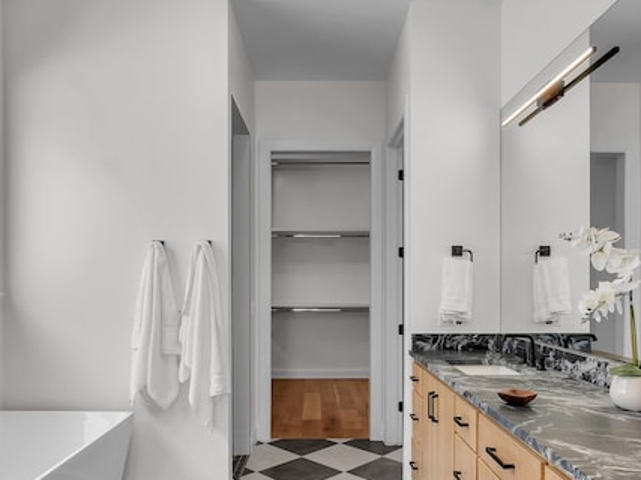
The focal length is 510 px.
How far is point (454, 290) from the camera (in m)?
2.590
